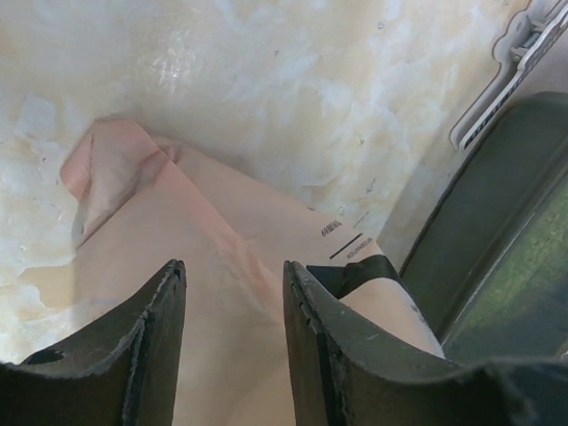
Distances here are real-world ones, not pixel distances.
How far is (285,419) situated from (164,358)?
0.073 m

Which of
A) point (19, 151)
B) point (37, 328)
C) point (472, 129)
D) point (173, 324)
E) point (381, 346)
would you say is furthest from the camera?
point (472, 129)

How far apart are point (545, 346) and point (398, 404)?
28.4cm

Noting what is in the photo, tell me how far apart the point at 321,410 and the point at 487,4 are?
0.272m

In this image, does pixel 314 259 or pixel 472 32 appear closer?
pixel 314 259

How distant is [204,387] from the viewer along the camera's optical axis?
0.528ft

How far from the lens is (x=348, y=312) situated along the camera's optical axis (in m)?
0.102

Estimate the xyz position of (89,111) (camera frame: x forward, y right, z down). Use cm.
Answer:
(17.1, -7.7, -4.0)

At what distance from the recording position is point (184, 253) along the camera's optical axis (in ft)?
0.567

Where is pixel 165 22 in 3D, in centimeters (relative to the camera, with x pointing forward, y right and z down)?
(17.3, -4.7, -7.5)

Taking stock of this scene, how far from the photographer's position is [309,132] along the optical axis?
24.4cm

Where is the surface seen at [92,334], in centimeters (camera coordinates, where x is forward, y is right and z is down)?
(8.3, -3.7, 2.3)

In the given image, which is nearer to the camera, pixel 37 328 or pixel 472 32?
pixel 37 328

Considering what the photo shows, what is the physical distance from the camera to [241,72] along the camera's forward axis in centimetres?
20.3

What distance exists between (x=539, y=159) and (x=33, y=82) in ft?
0.954

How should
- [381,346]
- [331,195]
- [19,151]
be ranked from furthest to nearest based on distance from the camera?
[331,195] → [19,151] → [381,346]

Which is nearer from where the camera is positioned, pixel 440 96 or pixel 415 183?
pixel 440 96

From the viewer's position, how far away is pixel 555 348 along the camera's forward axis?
28.4cm

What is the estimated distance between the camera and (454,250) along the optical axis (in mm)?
325

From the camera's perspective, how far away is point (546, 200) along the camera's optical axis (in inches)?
11.27

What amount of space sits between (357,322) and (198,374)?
0.288ft

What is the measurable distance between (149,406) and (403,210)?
0.275m

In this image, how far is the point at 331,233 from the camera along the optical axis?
18.9cm
